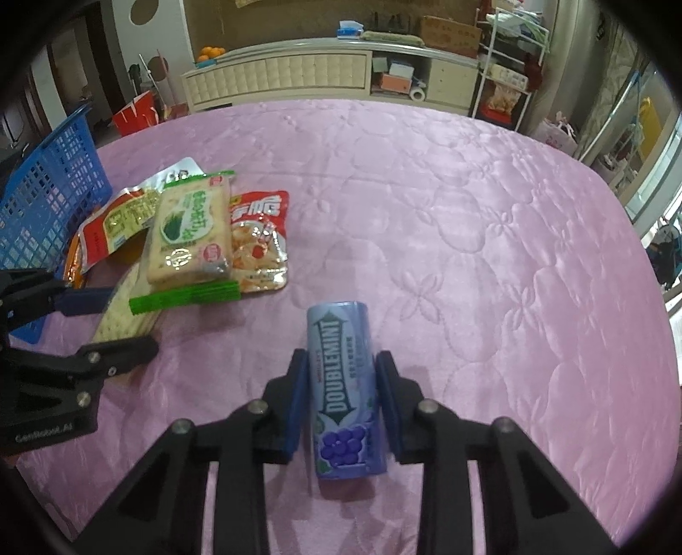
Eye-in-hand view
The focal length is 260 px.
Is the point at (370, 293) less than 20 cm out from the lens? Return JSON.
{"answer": true}
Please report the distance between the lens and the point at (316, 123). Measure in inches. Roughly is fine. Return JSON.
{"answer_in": 10}
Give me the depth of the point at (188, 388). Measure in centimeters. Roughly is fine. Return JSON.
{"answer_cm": 12}
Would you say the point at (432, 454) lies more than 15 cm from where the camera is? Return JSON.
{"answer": false}
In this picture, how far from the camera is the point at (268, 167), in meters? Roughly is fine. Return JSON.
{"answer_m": 0.21}
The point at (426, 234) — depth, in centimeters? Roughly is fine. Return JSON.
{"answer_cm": 16}
